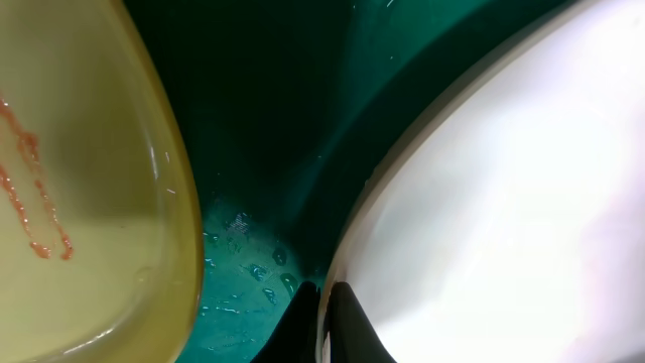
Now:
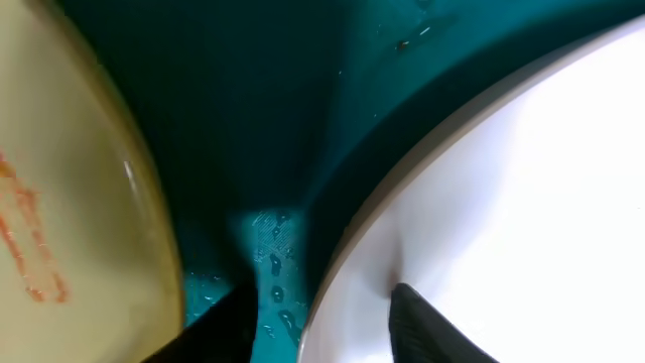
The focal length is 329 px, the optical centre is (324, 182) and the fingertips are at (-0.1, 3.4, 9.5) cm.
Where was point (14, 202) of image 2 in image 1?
[14, 145]
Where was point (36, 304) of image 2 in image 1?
[40, 259]
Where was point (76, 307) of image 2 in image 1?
[82, 265]
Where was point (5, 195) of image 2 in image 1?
[5, 137]
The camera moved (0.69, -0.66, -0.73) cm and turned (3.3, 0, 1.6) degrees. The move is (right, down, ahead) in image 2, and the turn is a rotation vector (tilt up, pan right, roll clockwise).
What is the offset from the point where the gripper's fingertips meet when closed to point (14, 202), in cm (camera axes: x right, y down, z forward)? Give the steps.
In image 1: (14, 145)
Lens distortion: small
Without the rotation = (14, 145) rotated by (-3.3, 0, -1.6) degrees = (15, 173)
Parallax in y = 173 − 202 = -29 px
Pixels from centre = 173 − 182 = -9 px
Depth = (focal length × move down − pixels from centre × move ahead) / parallax = (329 × (-0.66) − (-9) × (-0.73)) / (-29) = (-217.14 − 6.57) / (-29) = -223.71 / (-29) = 7.7 cm
Right of the camera = (x − centre x) × depth / focal length = (14 − 324) × 7.7 / 329 = -7.3 cm
Down from the camera = (y − centre y) × depth / focal length = (202 − 182) × 7.7 / 329 = 0.5 cm
From the fingertips = (right, down, depth) − fingertips = (-7.3, 0.5, 7.7) − (-0.1, 3.4, 9.5) = (-7.2, -2.9, -1.8) cm
Between the fingers? no
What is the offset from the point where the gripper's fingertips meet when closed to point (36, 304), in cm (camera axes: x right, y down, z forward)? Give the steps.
In image 1: (40, 259)
Lens distortion: small
Without the rotation = (40, 259) rotated by (-3.3, 0, -1.6) degrees = (38, 287)
Parallax in y = 287 − 304 = -17 px
Pixels from centre = 287 − 182 = 105 px
Depth = (focal length × move down − pixels from centre × move ahead) / parallax = (329 × (-0.66) − 105 × (-0.73)) / (-17) = (-217.14 − (-76.65)) / (-17) = -140.49 / (-17) = 8.3 cm
Right of the camera = (x − centre x) × depth / focal length = (36 − 324) × 8.3 / 329 = -7.3 cm
Down from the camera = (y − centre y) × depth / focal length = (304 − 182) × 8.3 / 329 = 3.1 cm
From the fingertips = (right, down, depth) − fingertips = (-7.3, 3.1, 8.3) − (-0.1, 3.4, 9.5) = (-7.2, -0.3, -1.2) cm
Between the fingers? no
